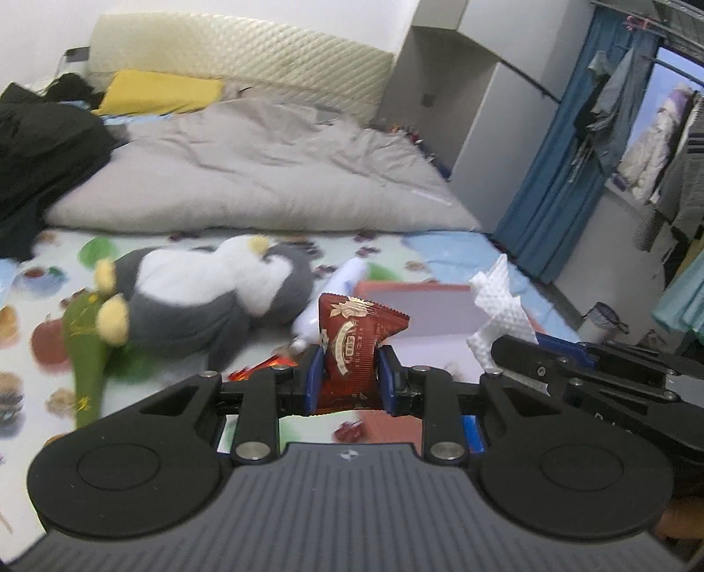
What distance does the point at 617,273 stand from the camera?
1.712 meters

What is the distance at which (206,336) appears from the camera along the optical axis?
36.8 cm

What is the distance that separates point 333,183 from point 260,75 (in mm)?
1283

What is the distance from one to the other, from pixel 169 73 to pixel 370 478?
77.51 inches

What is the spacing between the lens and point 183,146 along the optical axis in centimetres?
77.1

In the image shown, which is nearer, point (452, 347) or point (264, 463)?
point (264, 463)

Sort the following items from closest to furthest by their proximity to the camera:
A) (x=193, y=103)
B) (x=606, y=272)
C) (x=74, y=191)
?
(x=74, y=191) < (x=193, y=103) < (x=606, y=272)

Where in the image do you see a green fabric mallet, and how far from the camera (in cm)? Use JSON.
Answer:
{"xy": [83, 352], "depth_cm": 29.2}

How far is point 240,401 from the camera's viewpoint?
9.0 centimetres

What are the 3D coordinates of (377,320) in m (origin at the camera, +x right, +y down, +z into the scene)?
(0.013, 0.021, 0.161)

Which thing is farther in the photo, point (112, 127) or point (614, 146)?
point (614, 146)

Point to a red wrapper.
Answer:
(243,374)

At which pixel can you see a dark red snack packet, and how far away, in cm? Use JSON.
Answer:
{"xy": [354, 339], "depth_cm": 15.1}

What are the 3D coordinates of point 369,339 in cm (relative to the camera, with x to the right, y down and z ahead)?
(0.8, 2.9, 15.2)

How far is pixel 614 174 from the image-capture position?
122.4 centimetres

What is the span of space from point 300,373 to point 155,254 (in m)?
0.373

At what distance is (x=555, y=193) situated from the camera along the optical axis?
2002 millimetres

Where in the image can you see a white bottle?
[339,290]

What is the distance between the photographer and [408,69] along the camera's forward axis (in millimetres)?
1816

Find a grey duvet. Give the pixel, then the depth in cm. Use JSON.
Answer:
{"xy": [263, 175], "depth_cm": 71.3}

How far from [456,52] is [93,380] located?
2.427 metres

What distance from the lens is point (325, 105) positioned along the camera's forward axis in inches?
69.70

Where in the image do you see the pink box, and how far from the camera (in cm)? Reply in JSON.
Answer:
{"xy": [422, 308], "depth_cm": 51.6}
